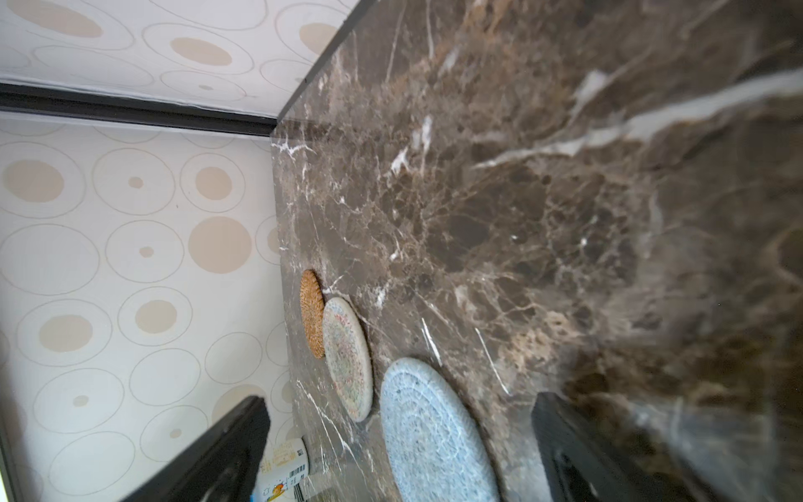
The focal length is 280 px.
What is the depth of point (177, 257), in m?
0.517
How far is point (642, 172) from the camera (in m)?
0.074
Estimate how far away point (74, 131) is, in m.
0.433
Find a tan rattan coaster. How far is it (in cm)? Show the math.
Position in the image: (310, 295)
Edge pixels: (308, 269), (318, 358)
Span in pixels = sqrt((318 - 308)^2 + (358 - 269)^2) = 90 px
True span ≈ 10.5 cm
Distance = focal length * true span / span in pixels = 280 * 10.5 / 90 = 32.7 cm
